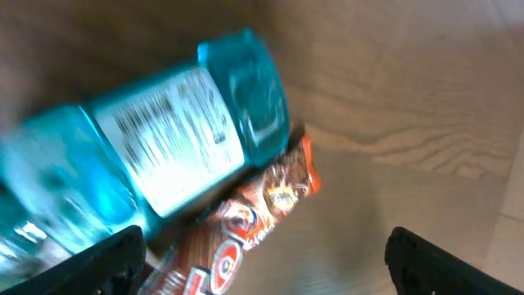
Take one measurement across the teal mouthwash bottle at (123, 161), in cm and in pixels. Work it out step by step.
Real size ≈ 12.9 cm
Edge pixels: (23, 206), (283, 92)
Size in the image = sqrt((283 - 23)^2 + (206 - 92)^2) = 284 px
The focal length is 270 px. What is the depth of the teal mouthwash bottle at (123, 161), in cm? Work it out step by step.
Depth = focal length * real size / size in the image = 270 * 12.9 / 284 = 12.3 cm
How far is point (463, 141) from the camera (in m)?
0.383
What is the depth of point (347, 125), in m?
0.244
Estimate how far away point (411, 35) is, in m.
0.271
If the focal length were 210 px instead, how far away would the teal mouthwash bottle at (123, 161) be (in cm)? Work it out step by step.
Depth = focal length * real size / size in the image = 210 * 12.9 / 284 = 9.5 cm
